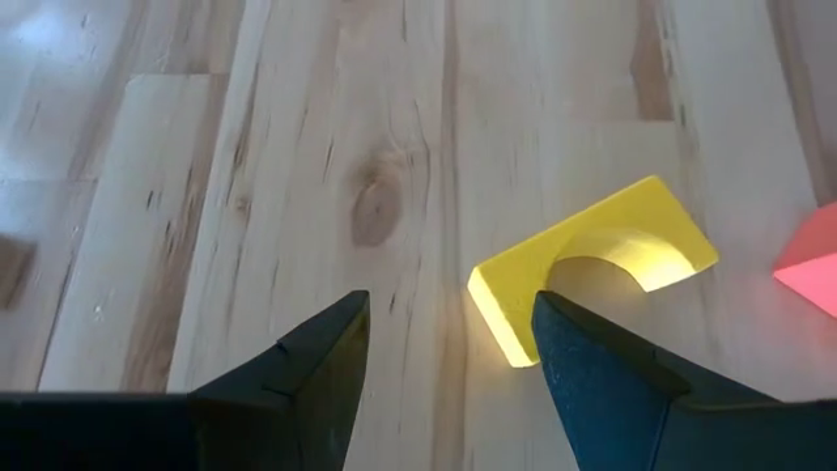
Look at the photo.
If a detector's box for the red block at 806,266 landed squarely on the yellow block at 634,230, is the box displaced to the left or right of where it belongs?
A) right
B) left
B) left
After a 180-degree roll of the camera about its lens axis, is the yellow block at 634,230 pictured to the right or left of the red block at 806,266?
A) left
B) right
B) right
